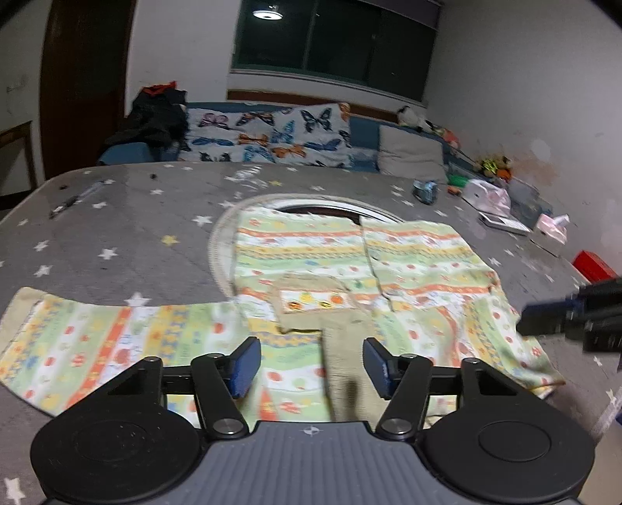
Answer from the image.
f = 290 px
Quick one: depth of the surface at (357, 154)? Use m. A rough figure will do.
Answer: The depth is 2.06 m.
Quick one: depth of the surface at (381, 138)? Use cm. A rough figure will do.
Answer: The depth is 203 cm.
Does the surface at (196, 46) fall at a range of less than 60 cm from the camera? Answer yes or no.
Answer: no
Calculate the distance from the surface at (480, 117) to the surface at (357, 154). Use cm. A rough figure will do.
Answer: It comes to 126 cm.
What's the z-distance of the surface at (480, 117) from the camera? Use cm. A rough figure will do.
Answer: Maybe 200 cm.
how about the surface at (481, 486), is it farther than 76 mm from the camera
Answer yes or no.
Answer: no
